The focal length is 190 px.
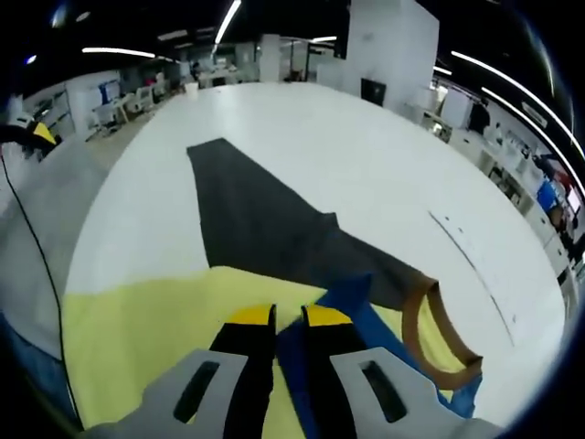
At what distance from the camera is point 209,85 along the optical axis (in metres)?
4.00

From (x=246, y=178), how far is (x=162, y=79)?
6635 millimetres

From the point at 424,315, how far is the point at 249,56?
6.50m

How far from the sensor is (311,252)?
0.634ft

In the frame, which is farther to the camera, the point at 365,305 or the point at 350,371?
the point at 365,305

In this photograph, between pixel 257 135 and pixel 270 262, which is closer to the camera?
pixel 270 262

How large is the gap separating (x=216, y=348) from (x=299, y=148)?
0.37m

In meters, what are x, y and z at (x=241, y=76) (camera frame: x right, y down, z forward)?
(-1.412, -4.315, 4.505)

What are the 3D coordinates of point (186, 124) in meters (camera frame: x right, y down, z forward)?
(-0.319, -0.300, 0.493)

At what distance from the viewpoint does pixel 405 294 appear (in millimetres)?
157

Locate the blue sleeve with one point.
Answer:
(342, 306)

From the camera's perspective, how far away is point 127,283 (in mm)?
149

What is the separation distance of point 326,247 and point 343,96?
1.14 meters

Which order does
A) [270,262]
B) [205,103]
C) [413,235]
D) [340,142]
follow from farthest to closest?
1. [205,103]
2. [340,142]
3. [413,235]
4. [270,262]

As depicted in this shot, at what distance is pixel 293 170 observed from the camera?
12.05 inches

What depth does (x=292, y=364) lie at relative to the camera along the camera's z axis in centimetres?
11.8

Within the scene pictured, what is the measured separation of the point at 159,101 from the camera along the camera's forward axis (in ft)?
13.68

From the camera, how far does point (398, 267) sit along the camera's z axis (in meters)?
0.18
